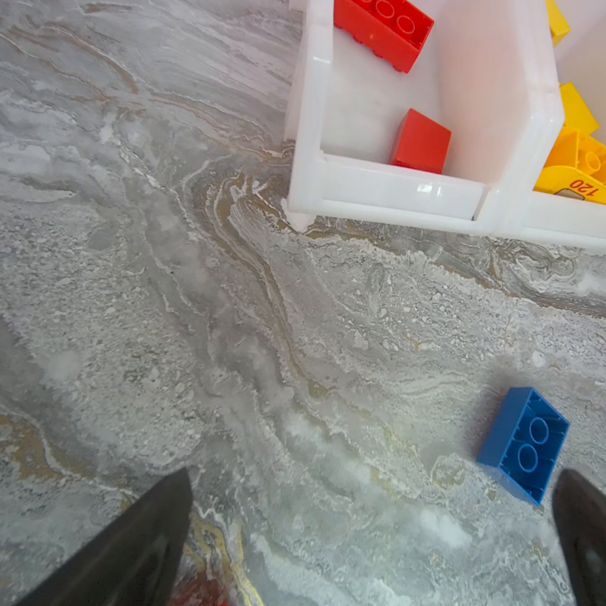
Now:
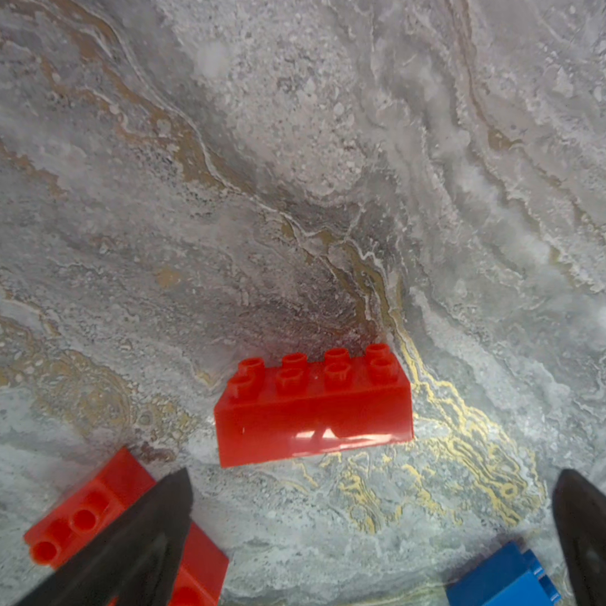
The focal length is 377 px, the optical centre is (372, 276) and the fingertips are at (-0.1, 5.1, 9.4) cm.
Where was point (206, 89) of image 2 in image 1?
[54, 390]
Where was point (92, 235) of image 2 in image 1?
out of view
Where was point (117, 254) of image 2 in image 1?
out of view
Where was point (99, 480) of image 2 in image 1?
out of view
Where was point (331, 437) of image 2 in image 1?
out of view
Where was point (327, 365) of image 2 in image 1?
out of view
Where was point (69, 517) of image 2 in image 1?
out of view
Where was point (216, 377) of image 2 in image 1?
out of view
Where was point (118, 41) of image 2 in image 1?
out of view
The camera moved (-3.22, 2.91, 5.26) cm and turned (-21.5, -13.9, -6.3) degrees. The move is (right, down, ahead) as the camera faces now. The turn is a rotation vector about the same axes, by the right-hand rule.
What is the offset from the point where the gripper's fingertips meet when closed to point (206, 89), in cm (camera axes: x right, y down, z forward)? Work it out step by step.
Match in image 1: (54, 390)
Lens distortion: small, but non-square pixels can throw off triangulation
Estimated depth ≈ 13.5 cm
Right of the camera ≈ -6.0 cm
Down from the camera ≈ -6.3 cm
From the fingertips = (right, down, depth) - fingertips = (-6.0, -6.3, 13.5) - (-0.1, 5.1, 9.4) = (-5.9, -11.4, 4.1) cm
Between the fingers? no
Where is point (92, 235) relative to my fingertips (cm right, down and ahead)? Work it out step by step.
Match in image 1: out of view, so can't triangulate
Estimated depth ≈ 13.6 cm
Right of the camera = (x - centre x) × depth / focal length = (92 - 372) × 13.6 / 377 = -10.1 cm
Down from the camera = (y - centre y) × depth / focal length = (235 - 276) × 13.6 / 377 = -1.5 cm
From the fingertips = (right, down, depth) - fingertips = (-10.1, -1.5, 13.6) - (-0.1, 5.1, 9.4) = (-10.0, -6.6, 4.2) cm
Between the fingers? no
